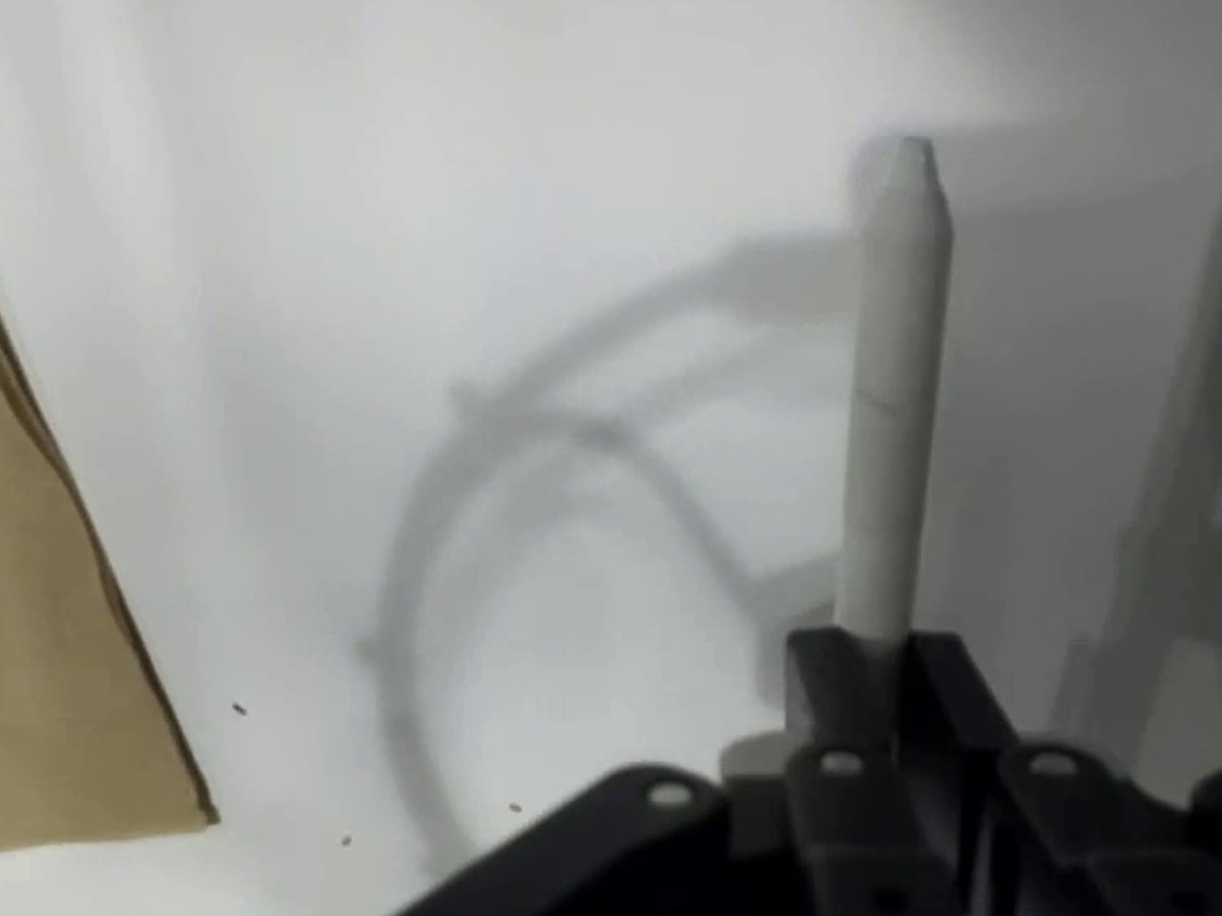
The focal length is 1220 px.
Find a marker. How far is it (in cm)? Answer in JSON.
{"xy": [898, 376], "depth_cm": 15.0}
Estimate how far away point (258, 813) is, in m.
0.297
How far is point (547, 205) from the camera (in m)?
0.225
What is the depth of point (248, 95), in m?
0.227
